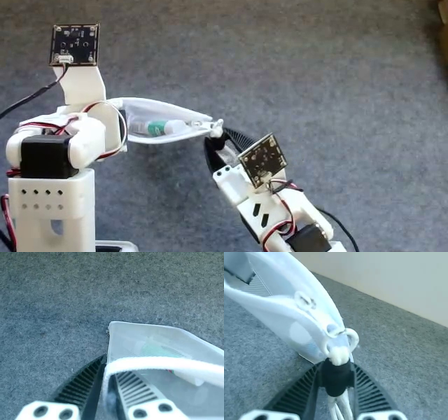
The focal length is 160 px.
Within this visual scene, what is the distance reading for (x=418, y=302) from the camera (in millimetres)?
437

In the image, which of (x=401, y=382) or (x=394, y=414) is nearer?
(x=394, y=414)

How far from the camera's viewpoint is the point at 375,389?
9.4 centimetres

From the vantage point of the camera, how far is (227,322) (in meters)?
0.34

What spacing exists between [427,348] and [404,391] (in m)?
0.14

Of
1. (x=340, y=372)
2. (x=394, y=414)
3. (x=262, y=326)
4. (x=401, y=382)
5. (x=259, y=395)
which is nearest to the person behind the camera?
(x=394, y=414)

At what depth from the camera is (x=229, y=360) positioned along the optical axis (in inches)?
10.48

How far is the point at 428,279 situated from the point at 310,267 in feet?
1.44

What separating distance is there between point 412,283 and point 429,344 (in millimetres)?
176

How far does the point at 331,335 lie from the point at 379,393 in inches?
1.81

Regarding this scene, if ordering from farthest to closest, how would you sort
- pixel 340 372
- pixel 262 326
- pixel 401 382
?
pixel 262 326 > pixel 401 382 > pixel 340 372

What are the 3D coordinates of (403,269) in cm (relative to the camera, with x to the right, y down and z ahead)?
(16.7, -17.9, 42.3)

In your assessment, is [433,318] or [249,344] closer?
[249,344]

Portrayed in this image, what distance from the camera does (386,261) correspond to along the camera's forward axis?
0.44 metres

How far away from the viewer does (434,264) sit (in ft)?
1.23

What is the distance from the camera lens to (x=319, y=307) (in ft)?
0.33

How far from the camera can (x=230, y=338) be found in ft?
0.99

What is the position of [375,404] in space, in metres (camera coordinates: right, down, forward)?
(0.018, 0.036, 0.083)

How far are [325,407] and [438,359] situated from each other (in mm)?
250

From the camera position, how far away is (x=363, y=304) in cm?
46.4

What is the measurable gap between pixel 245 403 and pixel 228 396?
2.9cm

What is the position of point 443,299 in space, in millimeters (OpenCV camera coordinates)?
(259, -92, 398)

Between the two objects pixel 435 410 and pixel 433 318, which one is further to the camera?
pixel 433 318
